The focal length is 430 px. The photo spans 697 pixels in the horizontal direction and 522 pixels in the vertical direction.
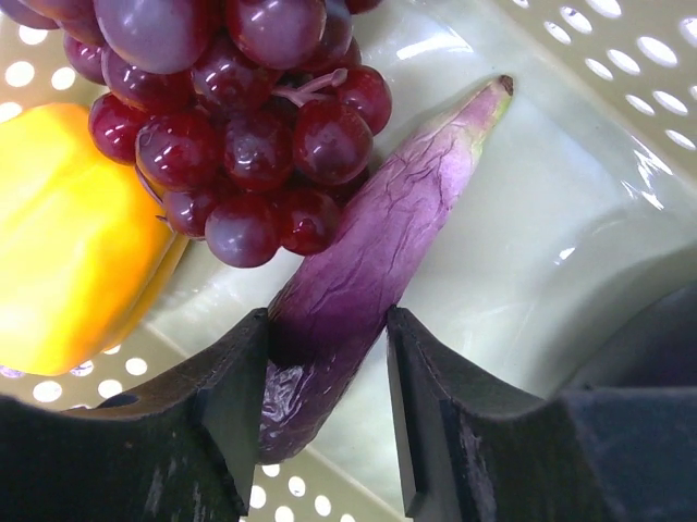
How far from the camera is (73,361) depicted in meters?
0.137

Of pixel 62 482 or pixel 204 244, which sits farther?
pixel 204 244

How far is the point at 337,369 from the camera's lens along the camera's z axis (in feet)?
0.430

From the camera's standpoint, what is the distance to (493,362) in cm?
17.2

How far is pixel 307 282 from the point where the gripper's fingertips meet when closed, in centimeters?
2.7

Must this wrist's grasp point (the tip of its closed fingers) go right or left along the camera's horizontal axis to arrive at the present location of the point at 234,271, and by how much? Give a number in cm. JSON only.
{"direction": "left", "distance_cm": 4.4}

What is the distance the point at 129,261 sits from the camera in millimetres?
127

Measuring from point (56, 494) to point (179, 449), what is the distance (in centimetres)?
1.6

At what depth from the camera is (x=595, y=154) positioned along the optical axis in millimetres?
139

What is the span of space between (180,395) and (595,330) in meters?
0.148

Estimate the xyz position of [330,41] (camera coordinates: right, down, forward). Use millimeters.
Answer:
(-5, -52, 98)

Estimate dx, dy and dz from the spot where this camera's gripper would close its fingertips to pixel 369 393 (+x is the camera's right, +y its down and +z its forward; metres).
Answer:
(0.014, 0.038, 0.041)

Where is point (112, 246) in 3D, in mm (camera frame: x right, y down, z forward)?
(-70, -5, 123)

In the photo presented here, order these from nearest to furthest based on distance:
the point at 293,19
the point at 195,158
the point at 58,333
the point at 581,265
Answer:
the point at 293,19 < the point at 195,158 < the point at 58,333 < the point at 581,265

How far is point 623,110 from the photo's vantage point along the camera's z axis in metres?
0.126

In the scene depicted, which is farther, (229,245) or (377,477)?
(377,477)

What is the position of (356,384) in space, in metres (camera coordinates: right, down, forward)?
(0.002, 0.053, 0.189)

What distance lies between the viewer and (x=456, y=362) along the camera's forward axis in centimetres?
9.3

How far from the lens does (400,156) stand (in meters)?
0.128

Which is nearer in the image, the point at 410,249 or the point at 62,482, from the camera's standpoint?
the point at 62,482

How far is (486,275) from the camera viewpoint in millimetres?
160

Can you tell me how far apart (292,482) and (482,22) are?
19.7 centimetres

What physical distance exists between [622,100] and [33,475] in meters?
0.148

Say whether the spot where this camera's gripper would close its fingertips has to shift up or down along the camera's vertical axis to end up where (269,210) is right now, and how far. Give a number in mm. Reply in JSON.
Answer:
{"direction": "up", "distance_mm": 34}

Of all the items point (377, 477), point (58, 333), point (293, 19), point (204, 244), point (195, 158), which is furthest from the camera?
point (377, 477)

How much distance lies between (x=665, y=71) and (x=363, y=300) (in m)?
0.089

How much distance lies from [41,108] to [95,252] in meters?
0.046
